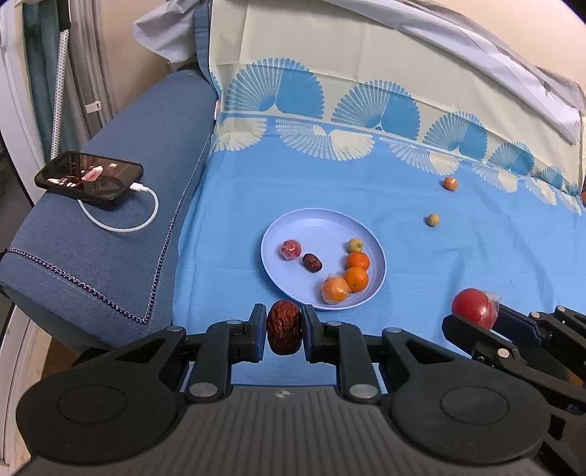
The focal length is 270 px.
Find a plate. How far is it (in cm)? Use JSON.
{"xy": [324, 232], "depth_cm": 46.7}
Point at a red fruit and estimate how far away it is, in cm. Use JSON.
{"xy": [471, 303], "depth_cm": 13.5}
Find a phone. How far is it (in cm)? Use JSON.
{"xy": [96, 181], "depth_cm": 26.5}
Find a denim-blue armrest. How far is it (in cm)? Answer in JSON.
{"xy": [94, 286], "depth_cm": 22.2}
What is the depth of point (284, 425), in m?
0.05
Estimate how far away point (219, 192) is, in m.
0.52
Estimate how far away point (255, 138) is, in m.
0.67
